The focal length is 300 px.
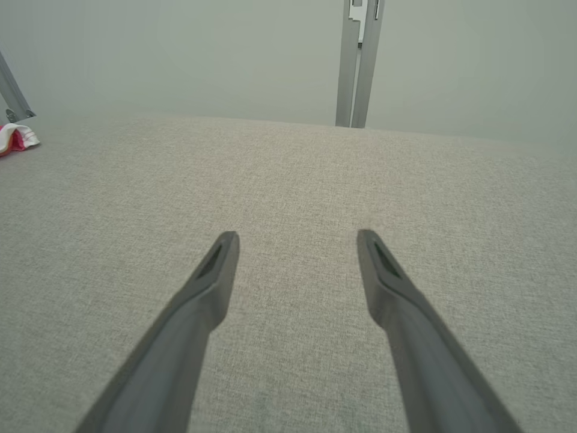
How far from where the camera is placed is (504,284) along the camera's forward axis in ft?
0.71

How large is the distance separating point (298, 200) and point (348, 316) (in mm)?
125

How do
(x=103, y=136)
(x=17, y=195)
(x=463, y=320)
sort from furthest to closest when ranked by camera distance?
(x=103, y=136), (x=17, y=195), (x=463, y=320)

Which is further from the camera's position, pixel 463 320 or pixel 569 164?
pixel 569 164

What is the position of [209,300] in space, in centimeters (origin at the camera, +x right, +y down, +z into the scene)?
(-2.1, 2.3, 8.0)

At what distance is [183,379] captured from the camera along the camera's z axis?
0.06 m

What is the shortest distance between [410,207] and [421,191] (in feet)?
0.11

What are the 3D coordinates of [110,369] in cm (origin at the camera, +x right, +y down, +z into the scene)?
(-11.2, 9.6, 18.3)

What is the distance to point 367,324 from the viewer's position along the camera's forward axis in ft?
0.64

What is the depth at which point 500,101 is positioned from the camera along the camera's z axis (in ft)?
2.06

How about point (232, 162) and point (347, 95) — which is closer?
point (232, 162)

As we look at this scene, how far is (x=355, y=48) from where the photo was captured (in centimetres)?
63.3

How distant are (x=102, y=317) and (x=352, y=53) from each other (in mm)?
666

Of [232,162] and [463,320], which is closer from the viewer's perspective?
[463,320]

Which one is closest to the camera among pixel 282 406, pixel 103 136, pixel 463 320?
pixel 282 406

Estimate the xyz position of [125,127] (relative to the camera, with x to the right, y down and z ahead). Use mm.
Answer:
(-247, -134, 443)

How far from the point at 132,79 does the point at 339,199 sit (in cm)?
75.9

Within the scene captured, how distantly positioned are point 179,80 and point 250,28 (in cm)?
23.2

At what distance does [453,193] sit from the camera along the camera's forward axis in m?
0.30

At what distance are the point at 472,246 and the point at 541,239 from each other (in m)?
0.07

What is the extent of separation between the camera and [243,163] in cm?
34.5

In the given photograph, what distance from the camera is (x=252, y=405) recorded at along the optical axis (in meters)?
0.17

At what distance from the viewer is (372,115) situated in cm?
71.8
